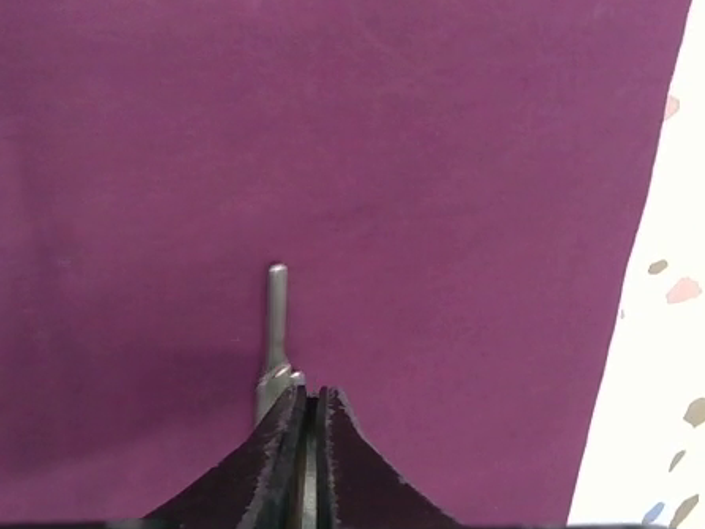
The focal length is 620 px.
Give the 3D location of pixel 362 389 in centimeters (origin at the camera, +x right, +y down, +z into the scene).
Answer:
(0.3, 3.7, 18.3)

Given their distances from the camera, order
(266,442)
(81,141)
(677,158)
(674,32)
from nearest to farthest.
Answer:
(266,442) → (81,141) → (674,32) → (677,158)

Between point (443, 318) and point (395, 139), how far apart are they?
5.8cm

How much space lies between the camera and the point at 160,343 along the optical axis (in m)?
0.15

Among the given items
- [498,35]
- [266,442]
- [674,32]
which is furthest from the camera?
[674,32]

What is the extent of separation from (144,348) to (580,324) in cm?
14.6

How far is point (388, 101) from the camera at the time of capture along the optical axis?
0.506ft

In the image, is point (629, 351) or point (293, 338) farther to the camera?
point (629, 351)

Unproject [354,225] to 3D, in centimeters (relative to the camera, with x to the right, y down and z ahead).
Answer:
(0.1, -1.0, 16.2)

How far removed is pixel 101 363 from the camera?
14.5cm

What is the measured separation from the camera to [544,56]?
0.556ft

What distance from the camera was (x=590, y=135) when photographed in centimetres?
18.7

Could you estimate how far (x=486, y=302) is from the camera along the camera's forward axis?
0.630 ft

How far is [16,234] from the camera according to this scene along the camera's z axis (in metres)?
0.13

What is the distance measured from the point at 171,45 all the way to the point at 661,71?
0.15m

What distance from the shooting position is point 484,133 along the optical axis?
170 millimetres

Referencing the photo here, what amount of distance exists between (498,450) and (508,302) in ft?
0.20

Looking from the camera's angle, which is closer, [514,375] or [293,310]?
[293,310]

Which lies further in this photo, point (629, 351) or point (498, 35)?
point (629, 351)

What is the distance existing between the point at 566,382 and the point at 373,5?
0.489 feet

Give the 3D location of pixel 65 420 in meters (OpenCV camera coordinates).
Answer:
(-0.070, 0.038, 0.146)

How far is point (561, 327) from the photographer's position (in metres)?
0.21
